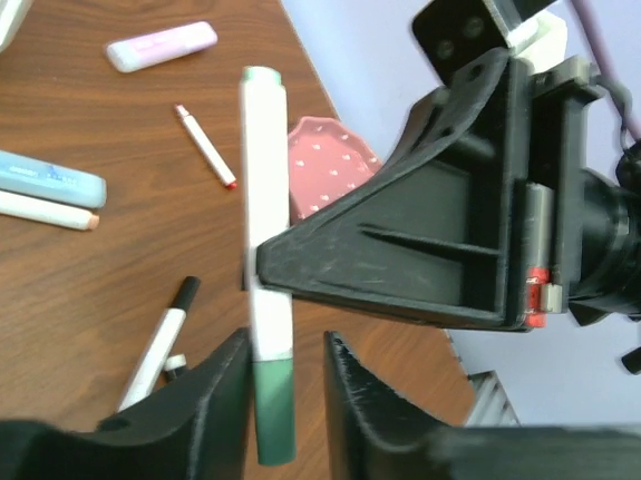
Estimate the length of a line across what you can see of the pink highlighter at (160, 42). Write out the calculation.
Physical size ≈ 2.5 cm
Edges: (158, 31), (165, 60)
Size in the image = √((165 - 158)² + (60 - 31)²) = 30 px
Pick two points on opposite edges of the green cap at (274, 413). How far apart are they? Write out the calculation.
Physical size ≈ 3.0 cm
Edges: (272, 360), (277, 464)
Size in the image = √((277 - 272)² + (464 - 360)²) = 104 px
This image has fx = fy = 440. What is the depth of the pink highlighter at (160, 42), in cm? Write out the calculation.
Depth = focal length · physical size / size in the image = 440 · 2.5 / 30 = 36.7 cm
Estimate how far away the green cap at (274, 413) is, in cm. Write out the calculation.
Depth = focal length · physical size / size in the image = 440 · 3.0 / 104 = 12.7 cm
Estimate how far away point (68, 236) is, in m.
0.28
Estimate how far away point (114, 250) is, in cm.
29.7
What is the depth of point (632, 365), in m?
0.20
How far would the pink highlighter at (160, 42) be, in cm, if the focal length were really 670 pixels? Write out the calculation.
Depth = focal length · physical size / size in the image = 670 · 2.5 / 30 = 55.8 cm
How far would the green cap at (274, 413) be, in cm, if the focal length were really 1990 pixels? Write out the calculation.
Depth = focal length · physical size / size in the image = 1990 · 3.0 / 104 = 57.4 cm
